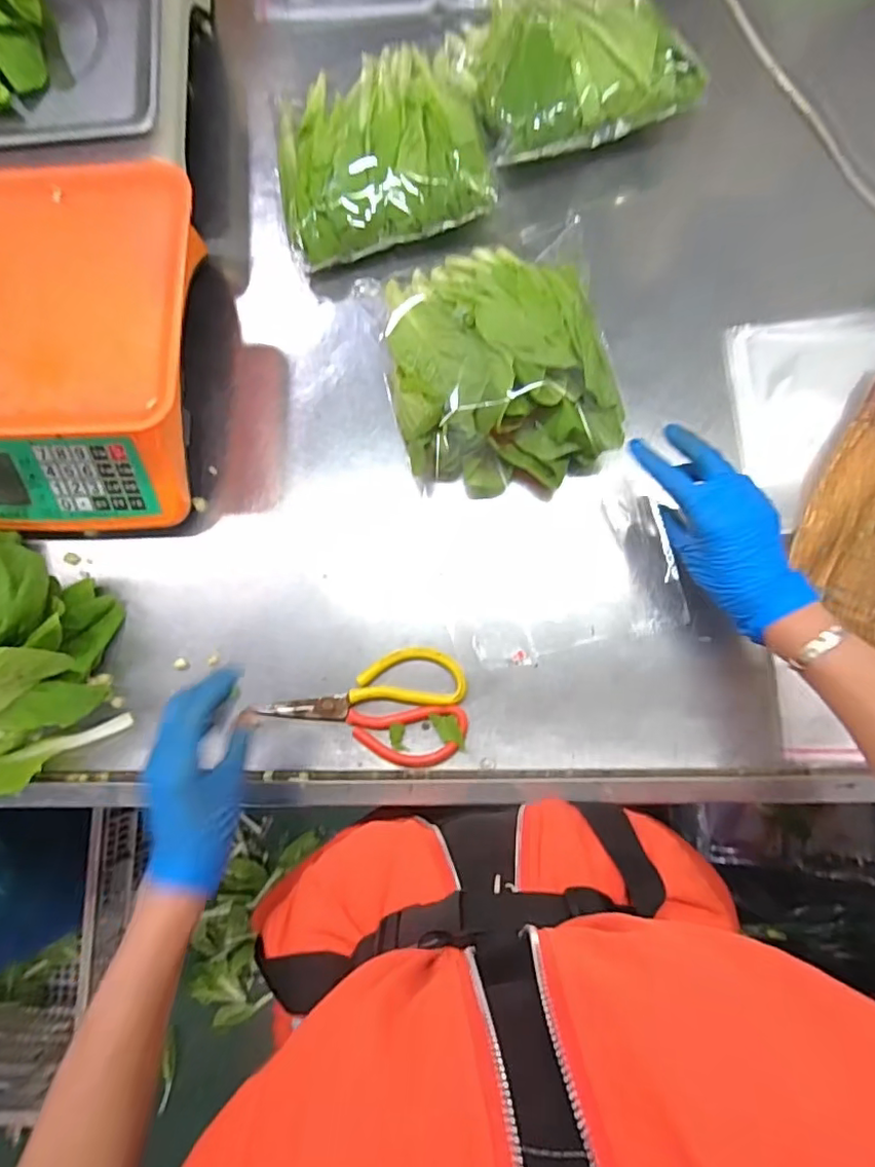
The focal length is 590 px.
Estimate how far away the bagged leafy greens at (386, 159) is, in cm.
56.2
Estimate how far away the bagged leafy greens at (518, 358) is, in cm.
52.4
